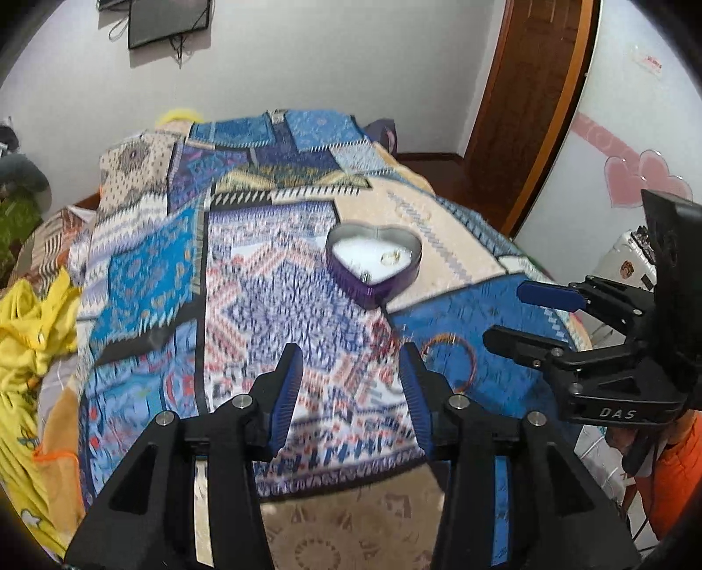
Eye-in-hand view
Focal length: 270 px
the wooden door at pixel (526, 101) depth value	122.0 cm
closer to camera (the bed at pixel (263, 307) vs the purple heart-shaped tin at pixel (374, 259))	the bed
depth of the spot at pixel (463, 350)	22.8 cm
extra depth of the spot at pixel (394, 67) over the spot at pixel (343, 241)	94.0 cm
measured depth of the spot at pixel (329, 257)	26.5 cm
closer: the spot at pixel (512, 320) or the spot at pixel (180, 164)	the spot at pixel (512, 320)
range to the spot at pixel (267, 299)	24.9 cm
